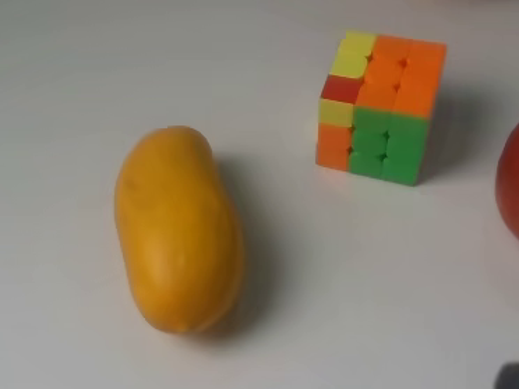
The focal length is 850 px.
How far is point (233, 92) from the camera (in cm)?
53.0
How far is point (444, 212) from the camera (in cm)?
45.9
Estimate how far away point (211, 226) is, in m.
0.402
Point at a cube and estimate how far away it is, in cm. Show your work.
Location: (382, 82)
Endpoints: (362, 175), (391, 37)
Apparent span = sqrt((391 - 362)^2 + (175 - 37)^2) = 141 px
Actual span ≈ 7.7 cm
Depth = focal length * actual span / apparent span = 850 * 7.7 / 141 = 46.4 cm
